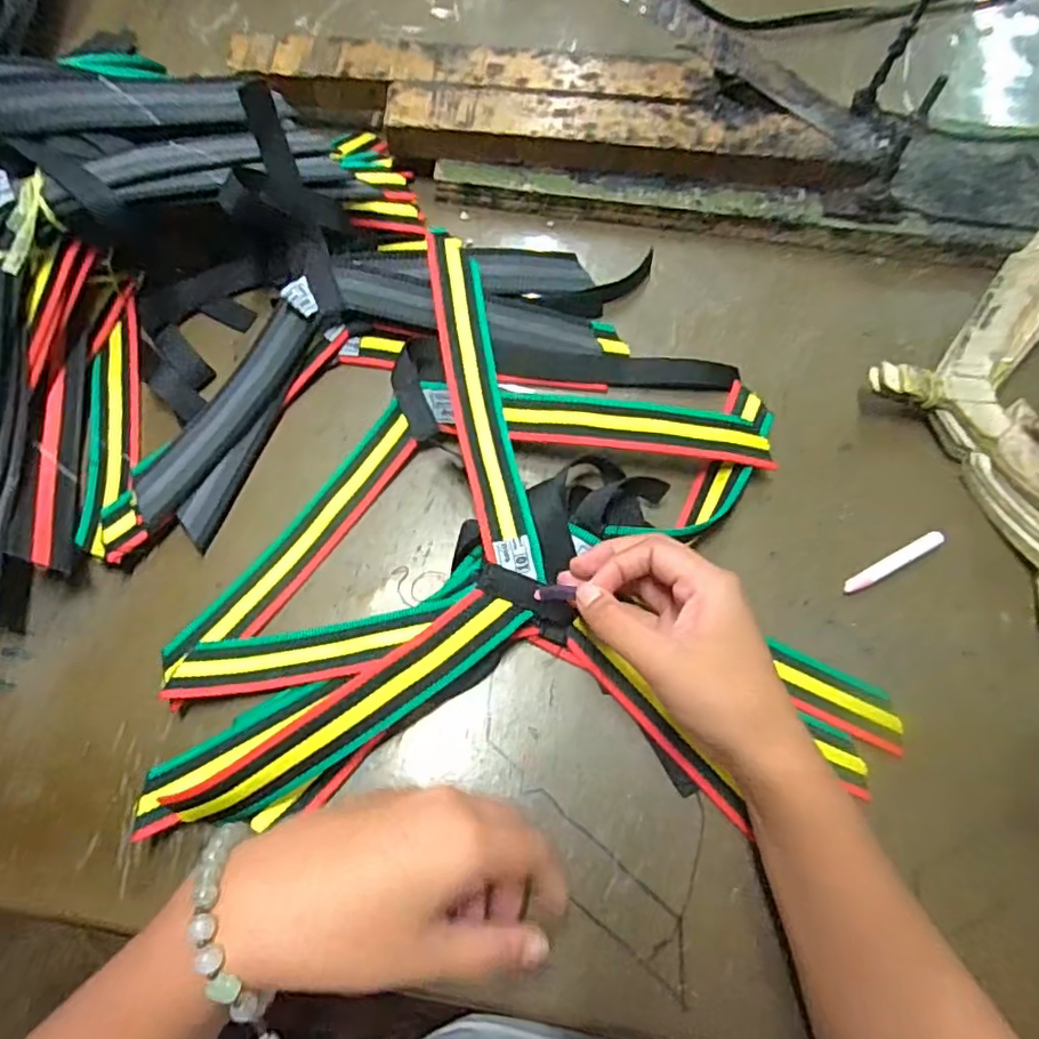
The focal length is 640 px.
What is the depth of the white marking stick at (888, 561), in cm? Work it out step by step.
Edges: (843, 592), (944, 534)
Physical size ~ 6.5 cm
Size in the image = sqrt((944 - 843)**2 + (592 - 534)**2) = 116 px
Distance from the camera = focal length * physical size / size in the image = 640 * 6.5 / 116 = 35.9 cm
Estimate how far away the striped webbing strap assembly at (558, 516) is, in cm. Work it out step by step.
Edges: (159, 695), (883, 695)
Physical size ~ 39.6 cm
Size in the image = 883 - 159 = 724 px
Distance from the camera = focal length * physical size / size in the image = 640 * 39.6 / 724 = 35.0 cm
